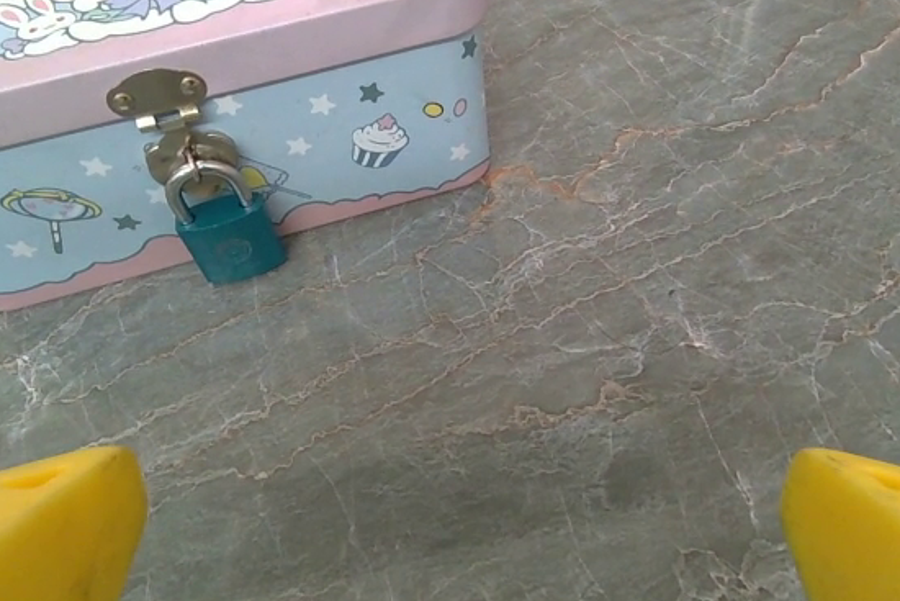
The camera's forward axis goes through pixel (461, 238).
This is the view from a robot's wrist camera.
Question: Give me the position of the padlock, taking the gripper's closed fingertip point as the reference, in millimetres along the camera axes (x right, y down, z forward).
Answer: -66, -35, 90

